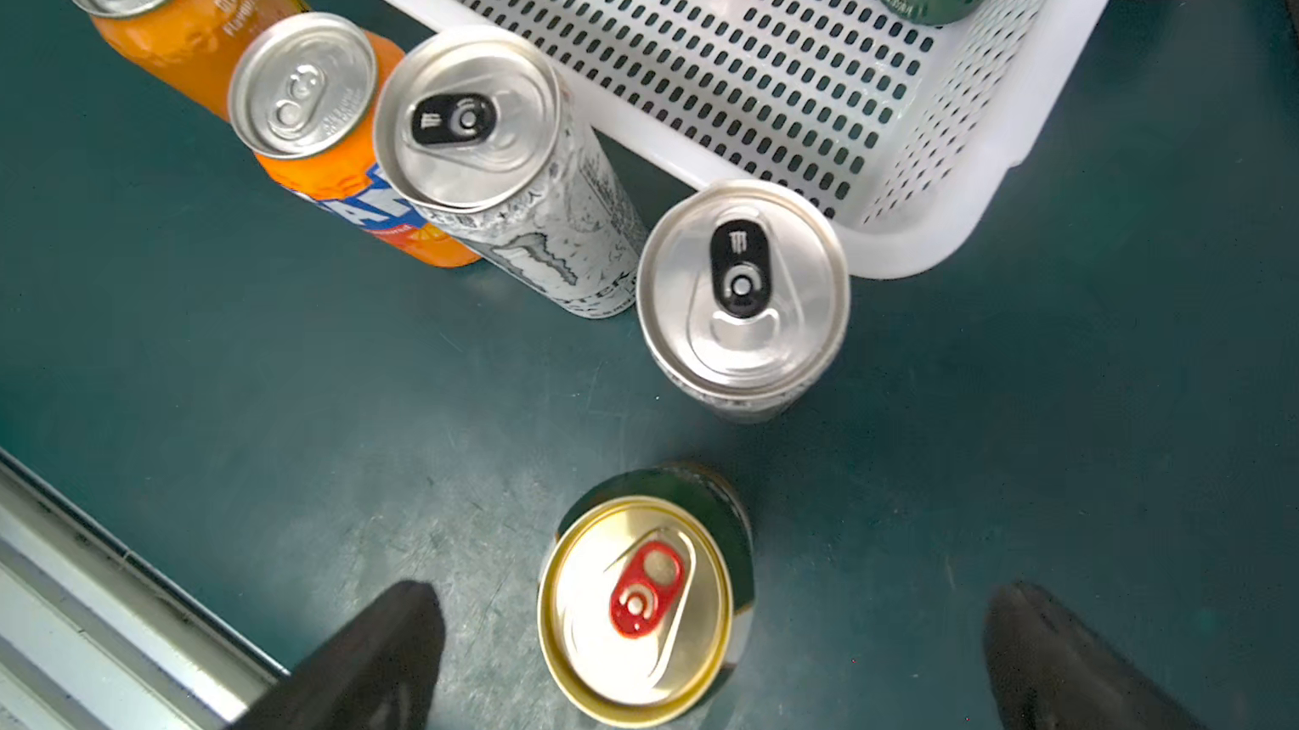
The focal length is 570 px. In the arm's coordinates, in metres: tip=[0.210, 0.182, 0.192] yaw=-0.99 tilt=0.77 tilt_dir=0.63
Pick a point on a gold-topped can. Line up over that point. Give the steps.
Gold-topped can: pixel (647, 571)
Going straight down, the gripper lands at: (714, 566)
Offset right in the image ~ -0.018 m
Offset up in the image ~ -0.002 m
Image right, in the arm's axes = (cos(yaw), sin(yaw)) = (cos(-0.99), sin(-0.99)) = (0.549, -0.836)
Image up, in the arm's axes = (-sin(yaw), cos(yaw)) = (0.836, 0.549)
Move = offset right * image right + offset up * image up = -0.018 * (0.549, -0.836) + (-0.002) * (0.836, 0.549) = (-0.012, 0.014) m
New position = tip + move = (0.210, 0.182) + (-0.012, 0.014) = (0.198, 0.196) m
Distance to move = sqrt((-0.012)**2 + 0.014**2) = 0.018 m
Lined up before moving (within 0.02 m)? 0.018 < 0.02, so yes
